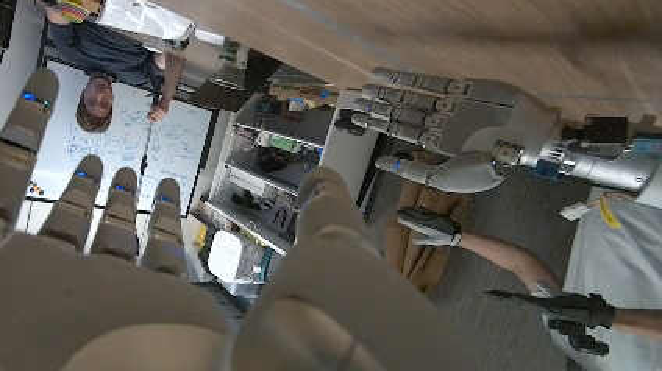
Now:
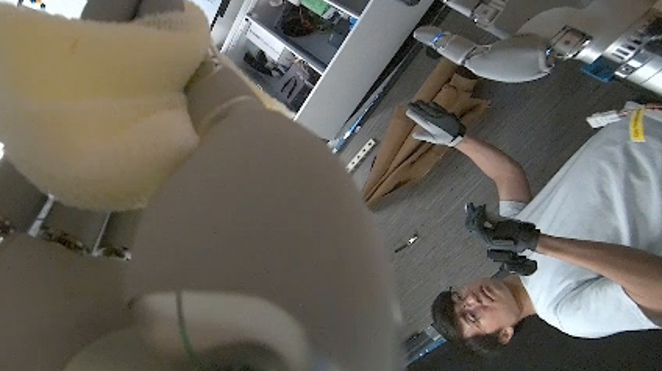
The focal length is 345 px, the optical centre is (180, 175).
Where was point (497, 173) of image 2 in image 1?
[511, 263]
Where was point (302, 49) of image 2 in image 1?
[281, 180]
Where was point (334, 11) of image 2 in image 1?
[301, 145]
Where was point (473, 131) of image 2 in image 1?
[468, 228]
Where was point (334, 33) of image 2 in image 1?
[307, 162]
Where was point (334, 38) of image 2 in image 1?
[308, 166]
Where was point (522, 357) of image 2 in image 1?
out of view
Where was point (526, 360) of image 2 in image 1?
out of view
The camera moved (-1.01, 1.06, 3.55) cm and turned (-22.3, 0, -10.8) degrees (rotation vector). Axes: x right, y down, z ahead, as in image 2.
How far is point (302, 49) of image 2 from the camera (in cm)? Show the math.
In image 1: (281, 180)
Lens distortion: small, but non-square pixels can throw off triangulation
Estimated depth ≈ 223.3 cm
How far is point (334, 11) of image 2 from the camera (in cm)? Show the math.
In image 1: (301, 145)
Lens distortion: small, but non-square pixels can throw off triangulation
Estimated depth ≈ 205.9 cm
